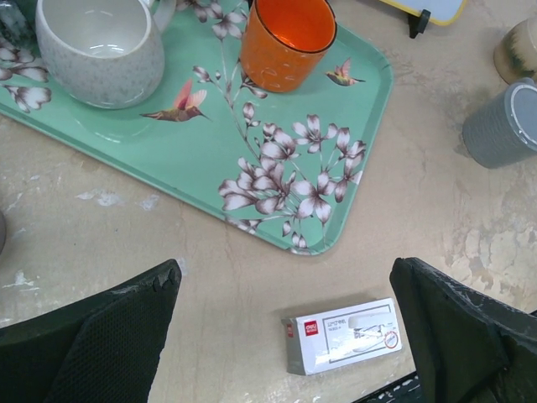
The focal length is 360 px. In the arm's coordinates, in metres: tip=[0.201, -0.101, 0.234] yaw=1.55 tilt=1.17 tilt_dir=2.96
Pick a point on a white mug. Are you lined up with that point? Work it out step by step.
White mug: pixel (99, 38)
Going straight down, the gripper lands at: (218, 297)
Error right in the picture ≈ -0.133 m
Error up in the picture ≈ 0.222 m
Picture right, in the arm's axes = (cos(yaw), sin(yaw)) = (cos(1.55), sin(1.55)) = (0.021, 1.000)
Picture up, in the arm's axes = (-sin(yaw), cos(yaw)) = (-1.000, 0.021)
Move = error right × picture right + error up × picture up = -0.133 × (0.021, 1.000) + 0.222 × (-1.000, 0.021) = (-0.225, -0.128) m
Target = tip + move = (0.201, -0.101) + (-0.225, -0.128) = (-0.024, -0.229) m
Distance to move = √((-0.225)² + (-0.128)²) = 0.259 m
Lined up (within 0.02 m)? 0.259 ≥ 0.02, so no
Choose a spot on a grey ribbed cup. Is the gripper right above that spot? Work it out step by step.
Grey ribbed cup: pixel (511, 129)
Going straight down, the gripper lands at: (218, 297)
Error right in the picture ≈ 0.339 m
Error up in the picture ≈ 0.213 m
Picture right, in the arm's axes = (cos(yaw), sin(yaw)) = (cos(1.55), sin(1.55)) = (0.021, 1.000)
Picture up, in the arm's axes = (-sin(yaw), cos(yaw)) = (-1.000, 0.021)
Move = error right × picture right + error up × picture up = 0.339 × (0.021, 1.000) + 0.213 × (-1.000, 0.021) = (-0.206, 0.343) m
Target = tip + move = (0.201, -0.101) + (-0.206, 0.343) = (-0.005, 0.242) m
Distance to move = √((-0.206)² + 0.343²) = 0.400 m
Lined up (within 0.02 m)? 0.400 ≥ 0.02, so no
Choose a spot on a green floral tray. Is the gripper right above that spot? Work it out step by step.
Green floral tray: pixel (257, 154)
Going straight down, the gripper lands at: (218, 297)
Error right in the picture ≈ 0.028 m
Error up in the picture ≈ 0.152 m
Picture right, in the arm's axes = (cos(yaw), sin(yaw)) = (cos(1.55), sin(1.55)) = (0.021, 1.000)
Picture up, in the arm's axes = (-sin(yaw), cos(yaw)) = (-1.000, 0.021)
Move = error right × picture right + error up × picture up = 0.028 × (0.021, 1.000) + 0.152 × (-1.000, 0.021) = (-0.151, 0.031) m
Target = tip + move = (0.201, -0.101) + (-0.151, 0.031) = (0.050, -0.070) m
Distance to move = √((-0.151)² + 0.031²) = 0.154 m
Lined up (within 0.02 m)? 0.154 ≥ 0.02, so no
